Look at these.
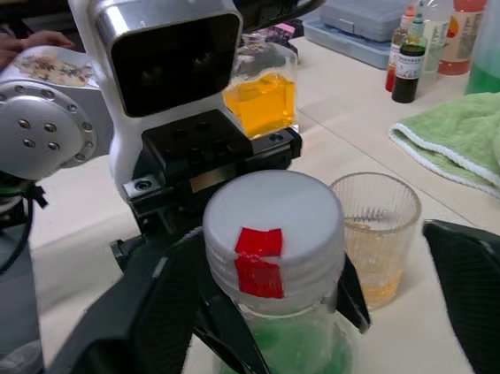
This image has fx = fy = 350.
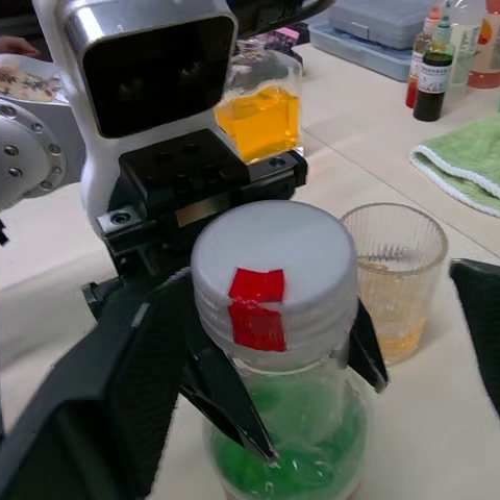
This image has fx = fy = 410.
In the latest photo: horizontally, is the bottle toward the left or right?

right

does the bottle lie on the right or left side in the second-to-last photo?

right

